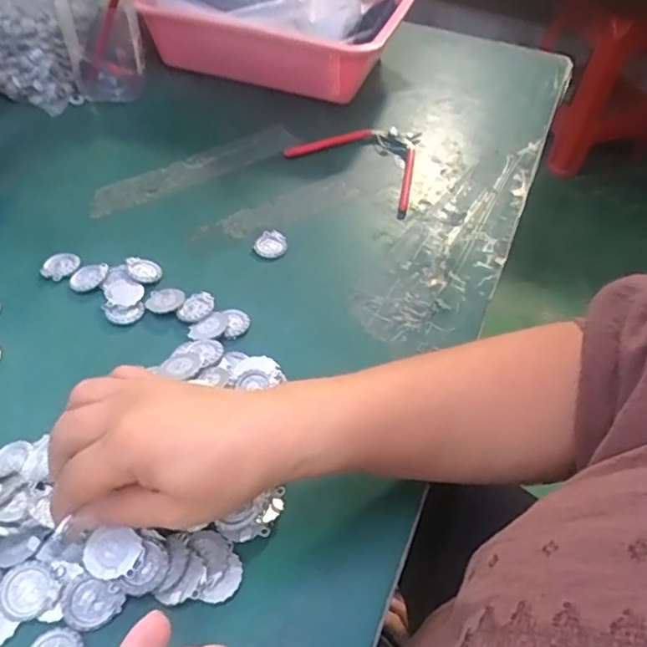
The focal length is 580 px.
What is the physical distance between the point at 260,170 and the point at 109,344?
241 mm

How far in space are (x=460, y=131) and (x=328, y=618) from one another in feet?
1.689

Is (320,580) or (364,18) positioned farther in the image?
(364,18)

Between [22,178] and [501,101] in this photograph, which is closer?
[22,178]

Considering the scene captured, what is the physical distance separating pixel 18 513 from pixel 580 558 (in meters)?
0.279

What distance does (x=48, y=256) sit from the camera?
0.475 m

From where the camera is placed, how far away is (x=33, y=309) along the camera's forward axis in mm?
437

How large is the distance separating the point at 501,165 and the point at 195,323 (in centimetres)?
37.3

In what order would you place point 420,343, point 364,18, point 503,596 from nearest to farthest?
1. point 503,596
2. point 420,343
3. point 364,18

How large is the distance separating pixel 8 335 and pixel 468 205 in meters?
0.413

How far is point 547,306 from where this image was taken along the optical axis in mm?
1584

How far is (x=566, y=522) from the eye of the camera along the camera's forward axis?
0.224 metres

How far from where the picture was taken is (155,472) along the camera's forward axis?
0.256 m

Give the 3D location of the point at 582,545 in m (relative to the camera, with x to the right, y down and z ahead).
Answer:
(0.093, 0.080, 0.207)

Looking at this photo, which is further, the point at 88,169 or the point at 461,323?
the point at 88,169

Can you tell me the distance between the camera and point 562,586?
19.9 centimetres

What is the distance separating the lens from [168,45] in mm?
657

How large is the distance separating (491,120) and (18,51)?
51.5cm

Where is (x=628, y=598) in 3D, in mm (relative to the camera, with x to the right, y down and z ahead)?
(96, 86, 181)

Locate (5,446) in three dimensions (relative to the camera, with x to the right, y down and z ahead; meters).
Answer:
(-0.198, 0.077, 0.359)

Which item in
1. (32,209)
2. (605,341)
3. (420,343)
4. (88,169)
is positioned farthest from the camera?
(88,169)

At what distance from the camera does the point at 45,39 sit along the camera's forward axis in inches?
23.85

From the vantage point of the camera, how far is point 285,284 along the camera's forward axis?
473 mm
